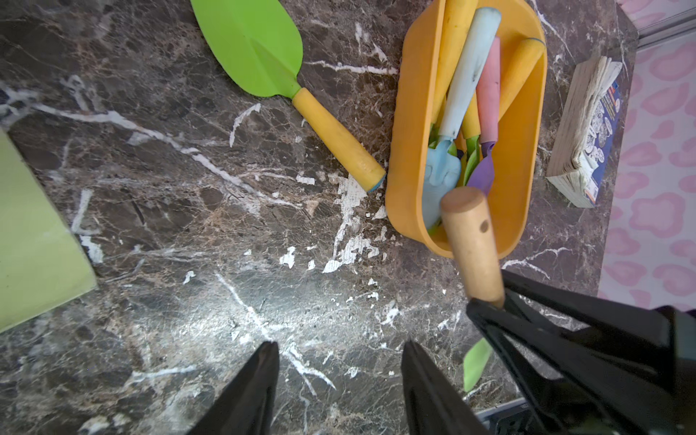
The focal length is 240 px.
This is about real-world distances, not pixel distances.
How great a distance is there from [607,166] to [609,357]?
0.587m

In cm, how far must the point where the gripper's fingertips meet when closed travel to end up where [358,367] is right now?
20.6

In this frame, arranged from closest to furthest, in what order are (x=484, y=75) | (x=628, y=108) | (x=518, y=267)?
(x=484, y=75), (x=518, y=267), (x=628, y=108)

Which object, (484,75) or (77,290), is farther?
(484,75)

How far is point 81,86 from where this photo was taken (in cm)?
15.9

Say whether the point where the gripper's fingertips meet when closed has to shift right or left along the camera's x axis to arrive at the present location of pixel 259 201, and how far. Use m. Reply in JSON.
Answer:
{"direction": "left", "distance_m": 0.070}

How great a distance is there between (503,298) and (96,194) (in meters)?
0.278

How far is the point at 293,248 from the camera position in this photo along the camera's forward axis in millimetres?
228

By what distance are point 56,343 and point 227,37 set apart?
0.233 metres

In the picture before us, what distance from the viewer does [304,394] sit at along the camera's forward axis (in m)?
0.244

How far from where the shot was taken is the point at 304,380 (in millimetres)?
243

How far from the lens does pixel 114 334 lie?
6.93 inches

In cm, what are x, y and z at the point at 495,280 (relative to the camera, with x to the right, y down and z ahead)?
(9.7, 3.7, 15.0)

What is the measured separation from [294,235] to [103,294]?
0.141 metres

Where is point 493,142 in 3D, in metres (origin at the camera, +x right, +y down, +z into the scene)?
(0.164, -0.075, 0.259)

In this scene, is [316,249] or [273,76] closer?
[273,76]

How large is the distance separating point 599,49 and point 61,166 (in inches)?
30.41

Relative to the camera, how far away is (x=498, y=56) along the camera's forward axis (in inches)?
9.94

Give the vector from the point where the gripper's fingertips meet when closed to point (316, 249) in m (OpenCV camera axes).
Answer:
(-0.023, -0.021, 0.143)

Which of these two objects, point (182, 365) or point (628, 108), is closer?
point (182, 365)

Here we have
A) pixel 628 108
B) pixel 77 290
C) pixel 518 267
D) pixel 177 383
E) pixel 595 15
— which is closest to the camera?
pixel 77 290

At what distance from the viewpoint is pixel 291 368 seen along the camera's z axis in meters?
0.236

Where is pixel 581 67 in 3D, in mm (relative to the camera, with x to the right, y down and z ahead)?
(410, -237, 411)

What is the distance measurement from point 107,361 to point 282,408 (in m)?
0.148

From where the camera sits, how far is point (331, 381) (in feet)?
0.842

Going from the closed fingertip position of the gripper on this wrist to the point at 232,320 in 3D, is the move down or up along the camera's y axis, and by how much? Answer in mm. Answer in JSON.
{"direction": "down", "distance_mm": 33}

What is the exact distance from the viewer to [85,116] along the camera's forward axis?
6.33 inches
